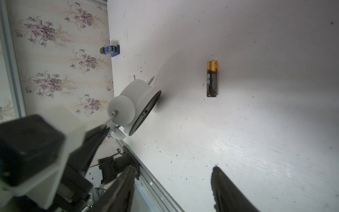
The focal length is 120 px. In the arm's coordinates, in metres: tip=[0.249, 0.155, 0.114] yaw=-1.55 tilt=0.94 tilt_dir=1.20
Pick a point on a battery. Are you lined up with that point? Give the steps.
Battery: pixel (212, 79)
Spot straight below the gripper: (235, 137)
Gap right in the picture ≈ -0.032 m
Gap up in the picture ≈ 0.075 m
Picture right, in the arm's axes = (cos(yaw), sin(yaw)) = (cos(-1.55), sin(-1.55)) = (0.021, -1.000)
Picture up, in the arm's axes = (-sin(yaw), cos(yaw)) = (1.000, 0.021)
Move = gap right * picture right + gap up * picture up = -0.032 * (0.021, -1.000) + 0.075 * (1.000, 0.021) = (0.074, 0.034) m
Target = tip + move = (0.249, 0.155) + (0.074, 0.034) = (0.323, 0.189) m
Length of the move = sqrt(0.074^2 + 0.034^2) = 0.081 m
Lined up (within 0.02 m)? 0.081 >= 0.02, so no
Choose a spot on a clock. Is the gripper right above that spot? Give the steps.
Clock: pixel (141, 99)
Spot straight below the gripper: (235, 137)
Gap right in the picture ≈ -0.159 m
Gap up in the picture ≈ 0.040 m
Picture right, in the arm's axes = (cos(yaw), sin(yaw)) = (cos(-1.55), sin(-1.55)) = (0.021, -1.000)
Picture up, in the arm's axes = (-sin(yaw), cos(yaw)) = (1.000, 0.021)
Move = gap right * picture right + gap up * picture up = -0.159 * (0.021, -1.000) + 0.040 * (1.000, 0.021) = (0.037, 0.160) m
Target = tip + move = (0.249, 0.155) + (0.037, 0.160) = (0.286, 0.315) m
Length of the move = sqrt(0.037^2 + 0.160^2) = 0.164 m
Lined up (within 0.02 m)? 0.164 >= 0.02, so no
